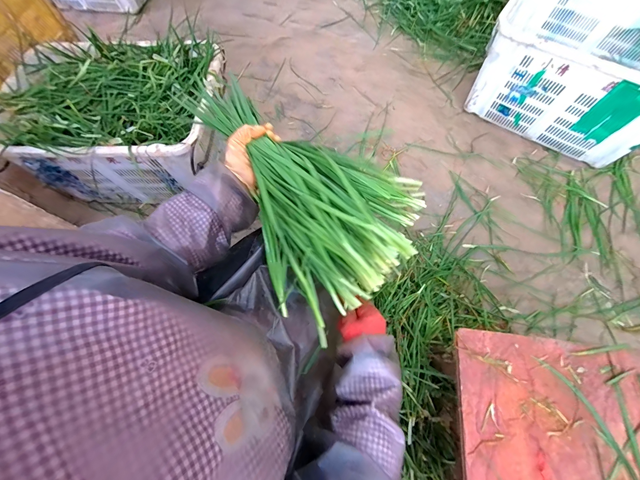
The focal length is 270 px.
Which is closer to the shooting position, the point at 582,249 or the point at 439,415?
the point at 439,415

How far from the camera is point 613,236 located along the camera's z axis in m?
1.070

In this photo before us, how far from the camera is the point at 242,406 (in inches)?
10.15

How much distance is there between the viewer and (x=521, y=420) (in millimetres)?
470

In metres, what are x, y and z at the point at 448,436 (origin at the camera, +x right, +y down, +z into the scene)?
(0.312, 0.476, 0.666)

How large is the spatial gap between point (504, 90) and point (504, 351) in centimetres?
107.3

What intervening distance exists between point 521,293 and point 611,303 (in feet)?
1.028

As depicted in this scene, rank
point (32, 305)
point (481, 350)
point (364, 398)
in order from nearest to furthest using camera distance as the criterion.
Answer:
point (32, 305) < point (364, 398) < point (481, 350)

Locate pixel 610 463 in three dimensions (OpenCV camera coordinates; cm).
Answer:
(46.9, 36.1, 44.3)

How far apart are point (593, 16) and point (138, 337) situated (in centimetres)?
186.1

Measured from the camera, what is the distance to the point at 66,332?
0.585ft

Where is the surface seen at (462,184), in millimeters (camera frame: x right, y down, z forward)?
(589, -227, 1132)

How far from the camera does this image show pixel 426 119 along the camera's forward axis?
127.6cm

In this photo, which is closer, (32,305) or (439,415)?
(32,305)

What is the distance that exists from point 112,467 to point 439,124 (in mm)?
1452

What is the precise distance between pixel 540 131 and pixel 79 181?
5.769 ft

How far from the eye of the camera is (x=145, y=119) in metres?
0.796

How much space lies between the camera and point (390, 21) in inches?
60.94

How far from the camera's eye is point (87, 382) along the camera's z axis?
0.581ft

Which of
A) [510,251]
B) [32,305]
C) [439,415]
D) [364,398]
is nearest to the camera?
[32,305]

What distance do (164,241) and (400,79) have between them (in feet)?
4.746

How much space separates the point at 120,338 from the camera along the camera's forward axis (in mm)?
203

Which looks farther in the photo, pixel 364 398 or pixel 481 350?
pixel 481 350
